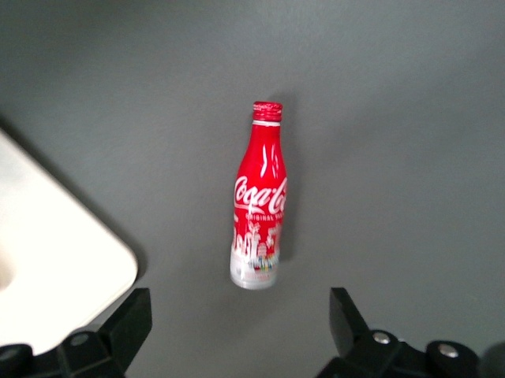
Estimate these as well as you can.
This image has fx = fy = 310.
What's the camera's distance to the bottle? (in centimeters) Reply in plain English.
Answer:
It's roughly 26.8 cm from the lens.
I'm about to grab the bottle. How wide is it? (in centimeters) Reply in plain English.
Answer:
About 4.6 cm, judging by the image.
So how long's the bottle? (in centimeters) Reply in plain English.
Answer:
It's about 17.1 cm long.
